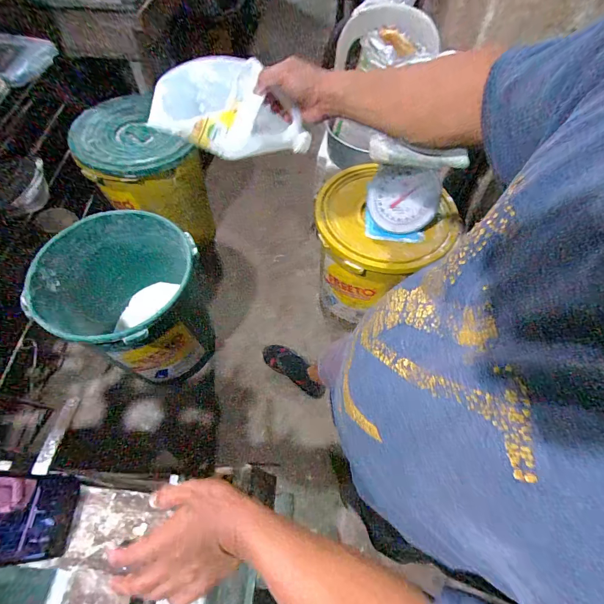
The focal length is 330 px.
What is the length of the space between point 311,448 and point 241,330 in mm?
550

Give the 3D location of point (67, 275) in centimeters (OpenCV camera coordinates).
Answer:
(-73.8, -8.5, 104.3)

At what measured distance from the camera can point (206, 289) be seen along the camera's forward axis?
56.67 inches

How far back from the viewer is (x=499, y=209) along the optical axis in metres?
0.222

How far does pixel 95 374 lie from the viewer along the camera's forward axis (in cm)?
133.7

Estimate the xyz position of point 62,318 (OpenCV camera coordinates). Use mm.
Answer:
(-772, 54, 1066)

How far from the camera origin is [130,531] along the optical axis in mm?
385

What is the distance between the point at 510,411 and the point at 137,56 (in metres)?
1.446

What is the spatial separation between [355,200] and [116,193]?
880 mm

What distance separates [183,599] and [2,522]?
19.5cm

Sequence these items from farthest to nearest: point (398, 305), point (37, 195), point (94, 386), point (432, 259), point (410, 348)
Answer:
point (94, 386) > point (37, 195) > point (432, 259) > point (398, 305) > point (410, 348)

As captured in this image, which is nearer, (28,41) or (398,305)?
(398,305)

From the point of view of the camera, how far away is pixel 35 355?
122.6 cm

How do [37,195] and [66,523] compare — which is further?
[37,195]

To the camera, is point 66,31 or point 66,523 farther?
point 66,31

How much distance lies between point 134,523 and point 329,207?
3.116 feet

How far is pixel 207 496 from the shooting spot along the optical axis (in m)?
0.363

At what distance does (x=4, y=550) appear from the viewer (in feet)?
1.054

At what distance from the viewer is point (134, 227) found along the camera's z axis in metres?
1.062

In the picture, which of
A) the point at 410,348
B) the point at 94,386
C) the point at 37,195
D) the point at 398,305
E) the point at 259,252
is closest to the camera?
the point at 410,348

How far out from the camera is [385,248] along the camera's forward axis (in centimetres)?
100.4

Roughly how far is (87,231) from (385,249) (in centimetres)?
91.0

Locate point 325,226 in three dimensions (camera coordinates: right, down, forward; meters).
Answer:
(0.073, -0.237, 1.041)
